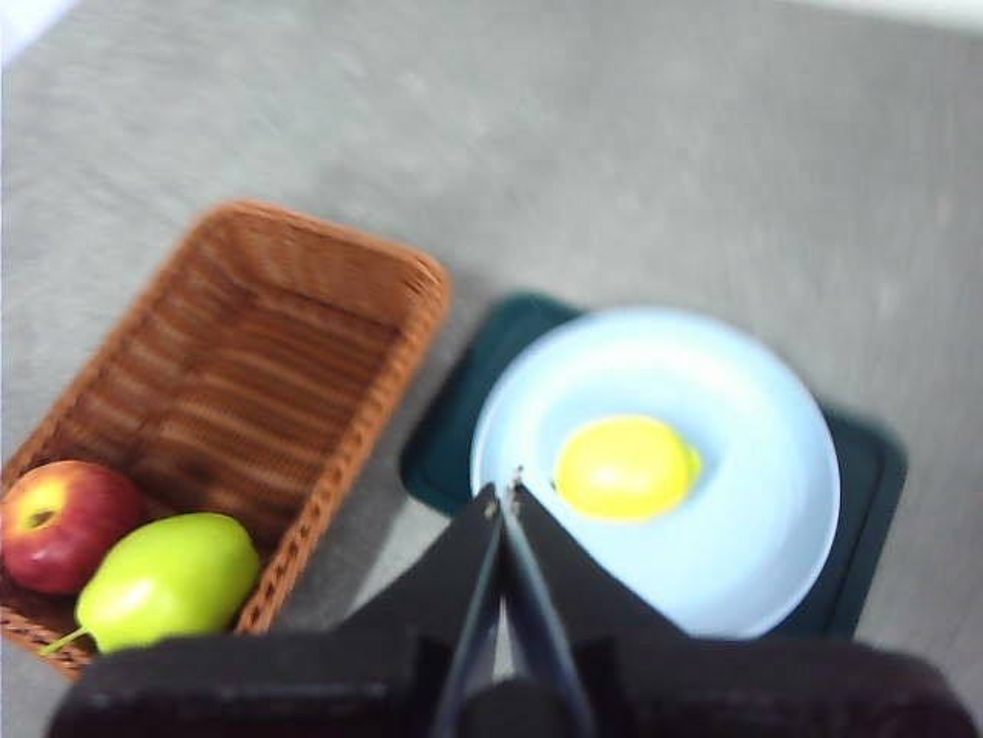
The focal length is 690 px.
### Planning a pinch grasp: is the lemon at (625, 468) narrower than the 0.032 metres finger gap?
No.

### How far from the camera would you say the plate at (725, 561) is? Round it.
~0.35 metres.

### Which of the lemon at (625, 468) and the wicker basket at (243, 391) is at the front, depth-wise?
The lemon.

